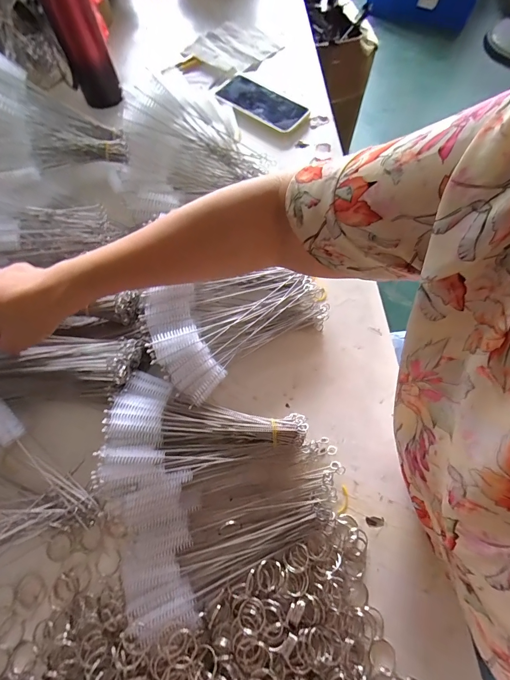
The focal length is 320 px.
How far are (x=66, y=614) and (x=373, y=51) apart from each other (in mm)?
1550

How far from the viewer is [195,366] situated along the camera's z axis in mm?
347

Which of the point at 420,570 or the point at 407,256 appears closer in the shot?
the point at 407,256

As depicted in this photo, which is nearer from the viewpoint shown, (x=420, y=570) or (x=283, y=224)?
(x=283, y=224)

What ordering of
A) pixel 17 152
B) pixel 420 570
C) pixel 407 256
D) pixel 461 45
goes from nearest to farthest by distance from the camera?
pixel 407 256 → pixel 420 570 → pixel 17 152 → pixel 461 45

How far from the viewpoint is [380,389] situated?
0.380m

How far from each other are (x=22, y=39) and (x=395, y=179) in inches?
24.77

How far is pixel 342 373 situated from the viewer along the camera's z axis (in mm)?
387

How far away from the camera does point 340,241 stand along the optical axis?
0.812ft

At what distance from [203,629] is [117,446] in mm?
181

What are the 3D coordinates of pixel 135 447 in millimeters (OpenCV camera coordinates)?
(-117, 106, 315)

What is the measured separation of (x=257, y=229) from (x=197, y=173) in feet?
0.883

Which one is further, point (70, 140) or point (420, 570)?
point (70, 140)

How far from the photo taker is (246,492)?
13.13 inches

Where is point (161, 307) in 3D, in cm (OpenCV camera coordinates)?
(-10.5, -3.6, 35.9)

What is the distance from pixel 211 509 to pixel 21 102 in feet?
1.816

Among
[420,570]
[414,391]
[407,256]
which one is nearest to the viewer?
[407,256]

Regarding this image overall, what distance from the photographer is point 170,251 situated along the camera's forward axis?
27.3 cm

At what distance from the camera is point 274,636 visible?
28.2 centimetres

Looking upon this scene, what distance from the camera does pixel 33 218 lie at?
0.396m

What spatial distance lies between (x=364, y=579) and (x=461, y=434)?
198 mm

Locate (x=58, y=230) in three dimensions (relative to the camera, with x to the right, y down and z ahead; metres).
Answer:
(-0.249, -0.139, 0.406)

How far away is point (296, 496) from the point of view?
32.9 centimetres
